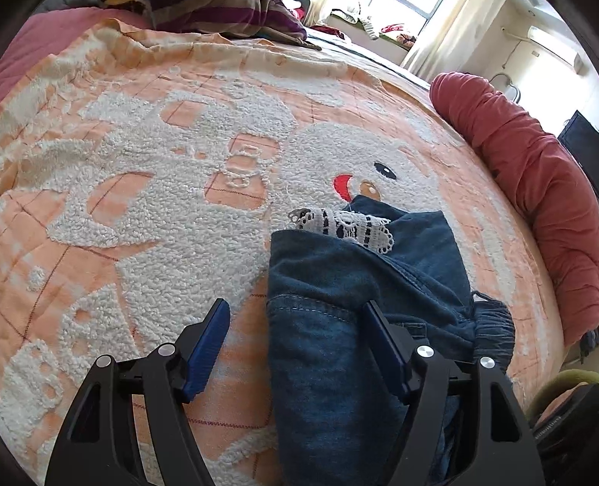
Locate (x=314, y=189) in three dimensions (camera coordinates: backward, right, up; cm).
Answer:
(-20.0, 1.3, 4.7)

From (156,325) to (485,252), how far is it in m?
0.384

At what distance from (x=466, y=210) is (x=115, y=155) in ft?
1.510

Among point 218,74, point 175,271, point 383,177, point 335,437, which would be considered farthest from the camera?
point 218,74

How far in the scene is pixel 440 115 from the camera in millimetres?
663

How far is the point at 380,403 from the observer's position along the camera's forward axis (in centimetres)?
7.7

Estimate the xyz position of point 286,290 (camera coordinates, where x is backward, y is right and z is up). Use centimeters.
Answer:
(-10.5, -0.6, -2.1)

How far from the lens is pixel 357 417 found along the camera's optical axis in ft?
0.237

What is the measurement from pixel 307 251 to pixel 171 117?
0.689ft

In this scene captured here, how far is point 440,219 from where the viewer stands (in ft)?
0.628

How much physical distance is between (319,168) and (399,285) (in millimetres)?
145

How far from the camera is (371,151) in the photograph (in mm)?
276

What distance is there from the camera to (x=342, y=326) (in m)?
0.096

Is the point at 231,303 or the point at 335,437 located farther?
the point at 231,303

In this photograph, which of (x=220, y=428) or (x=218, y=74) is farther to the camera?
(x=218, y=74)

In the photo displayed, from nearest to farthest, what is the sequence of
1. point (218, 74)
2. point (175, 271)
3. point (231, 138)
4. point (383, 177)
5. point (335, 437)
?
point (335, 437) → point (175, 271) → point (231, 138) → point (383, 177) → point (218, 74)

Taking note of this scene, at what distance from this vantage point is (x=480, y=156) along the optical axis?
56.3 cm

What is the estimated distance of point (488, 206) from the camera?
0.363m

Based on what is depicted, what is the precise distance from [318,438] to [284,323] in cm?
5.2

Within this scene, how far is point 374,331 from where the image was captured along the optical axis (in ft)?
0.301

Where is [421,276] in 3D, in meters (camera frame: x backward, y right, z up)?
(-0.127, 0.074, -0.020)

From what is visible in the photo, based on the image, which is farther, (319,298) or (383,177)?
(383,177)

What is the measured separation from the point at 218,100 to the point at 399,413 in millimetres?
329
